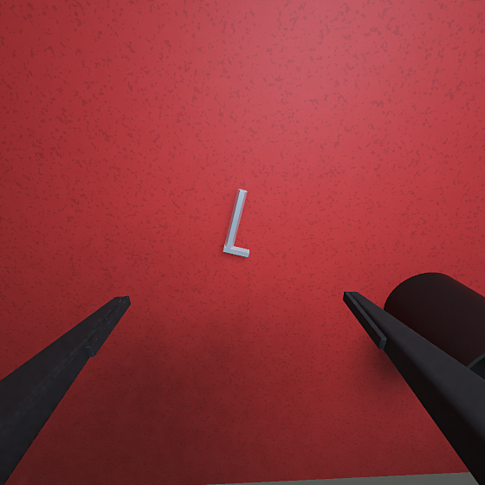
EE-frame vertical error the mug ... 47 millimeters down
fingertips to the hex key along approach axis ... 86 millimeters
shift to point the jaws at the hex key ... 1 millimeter to the left, then 9 millimeters up
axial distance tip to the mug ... 40 millimeters
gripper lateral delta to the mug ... 152 millimeters to the right
